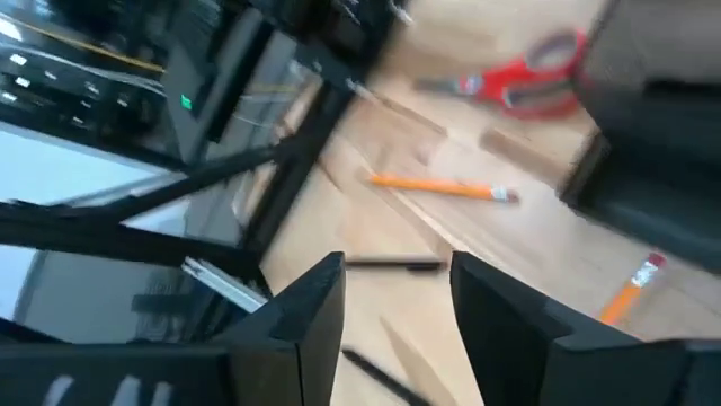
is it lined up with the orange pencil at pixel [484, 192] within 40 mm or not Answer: no
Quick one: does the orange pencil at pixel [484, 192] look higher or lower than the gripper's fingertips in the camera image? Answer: higher
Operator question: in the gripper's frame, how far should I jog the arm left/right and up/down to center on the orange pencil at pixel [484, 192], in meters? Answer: right by 0.093 m, down by 0.048 m
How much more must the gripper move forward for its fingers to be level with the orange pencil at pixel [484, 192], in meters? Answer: roughly 0.209 m
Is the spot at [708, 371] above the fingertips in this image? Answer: no
